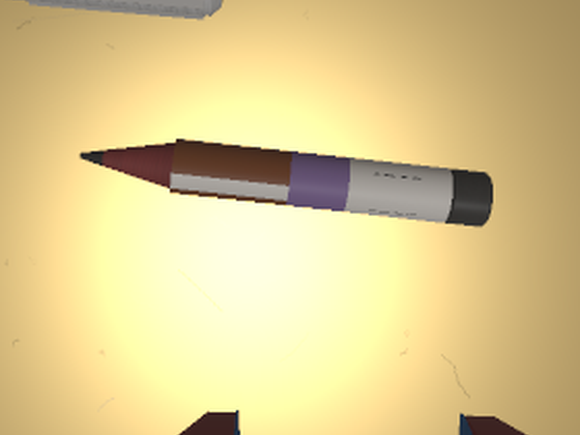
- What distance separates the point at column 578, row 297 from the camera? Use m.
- 0.317 m
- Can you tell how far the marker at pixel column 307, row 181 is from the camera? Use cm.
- 28.3 cm
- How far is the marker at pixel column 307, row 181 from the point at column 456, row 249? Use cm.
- 6.0 cm
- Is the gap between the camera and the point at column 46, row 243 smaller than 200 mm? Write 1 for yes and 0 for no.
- 0
